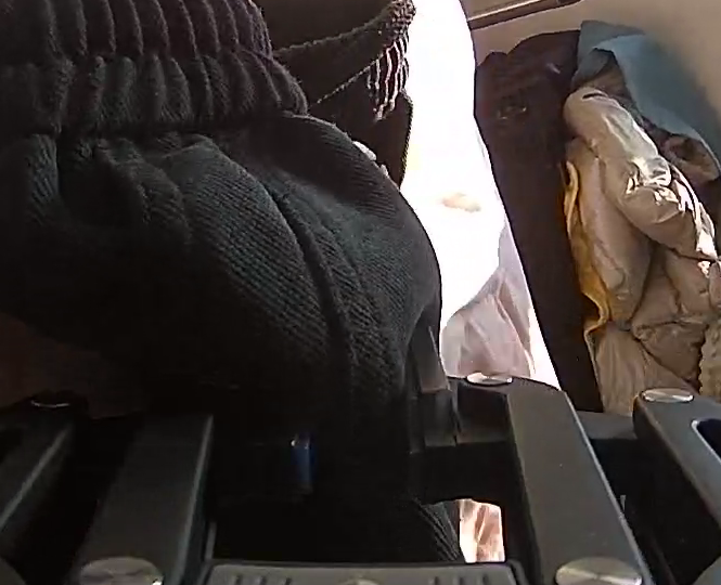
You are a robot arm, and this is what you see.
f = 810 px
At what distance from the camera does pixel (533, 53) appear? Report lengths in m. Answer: Approx. 1.35 m.
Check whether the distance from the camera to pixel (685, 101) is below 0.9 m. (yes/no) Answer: No.
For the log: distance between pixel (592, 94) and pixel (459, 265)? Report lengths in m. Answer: Approx. 0.86 m.
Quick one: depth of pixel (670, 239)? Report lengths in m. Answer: Approx. 1.24 m.
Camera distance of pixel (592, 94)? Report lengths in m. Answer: Approx. 1.28 m.
